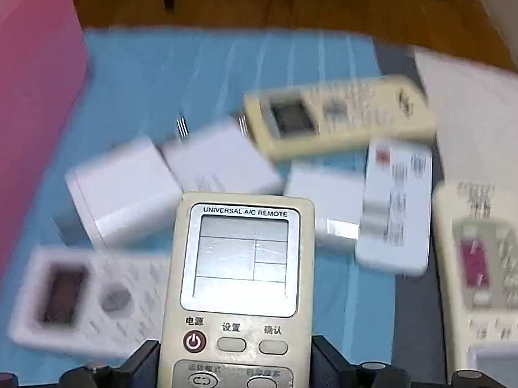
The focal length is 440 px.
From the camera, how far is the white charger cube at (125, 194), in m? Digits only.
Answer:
0.227
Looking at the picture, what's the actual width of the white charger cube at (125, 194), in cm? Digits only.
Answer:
5.4
